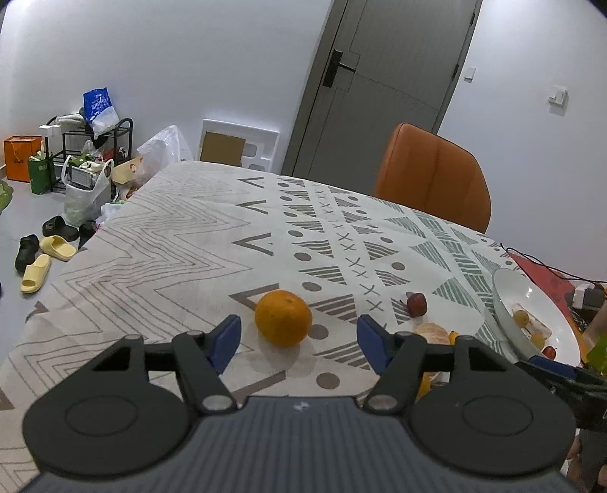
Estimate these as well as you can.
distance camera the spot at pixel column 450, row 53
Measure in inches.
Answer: I'd estimate 49.4 in.
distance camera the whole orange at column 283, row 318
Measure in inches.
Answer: I'd estimate 7.6 in.
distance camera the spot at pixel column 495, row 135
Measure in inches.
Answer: I'd estimate 42.4 in.
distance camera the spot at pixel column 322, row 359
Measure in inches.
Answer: I'd estimate 8.2 in.
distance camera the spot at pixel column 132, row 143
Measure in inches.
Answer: I'd estimate 57.7 in.
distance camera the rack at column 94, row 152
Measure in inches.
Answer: I'd estimate 49.9 in.
